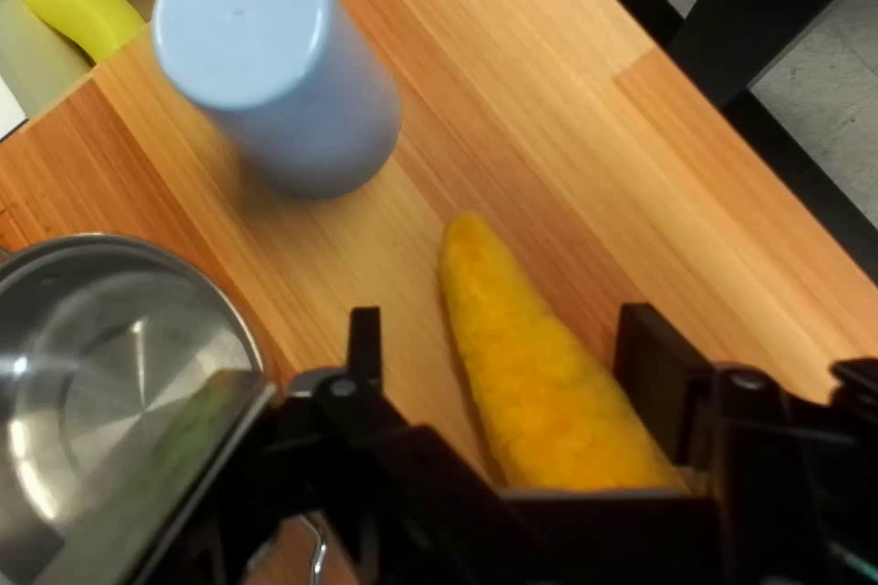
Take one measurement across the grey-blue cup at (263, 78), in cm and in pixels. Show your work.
Real size: about 3.8 cm
Edge pixels: (216, 123), (342, 6)
Size in the image = sqrt((342 - 216)^2 + (123 - 6)^2) = 172 px
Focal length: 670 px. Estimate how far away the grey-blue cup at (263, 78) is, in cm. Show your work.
Depth = focal length * real size / size in the image = 670 * 3.8 / 172 = 14.8 cm
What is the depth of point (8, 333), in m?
0.19
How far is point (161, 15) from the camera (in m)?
0.14
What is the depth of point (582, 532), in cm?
8.6
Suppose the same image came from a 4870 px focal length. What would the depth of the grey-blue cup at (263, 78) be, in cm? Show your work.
Depth = focal length * real size / size in the image = 4870 * 3.8 / 172 = 107.6 cm
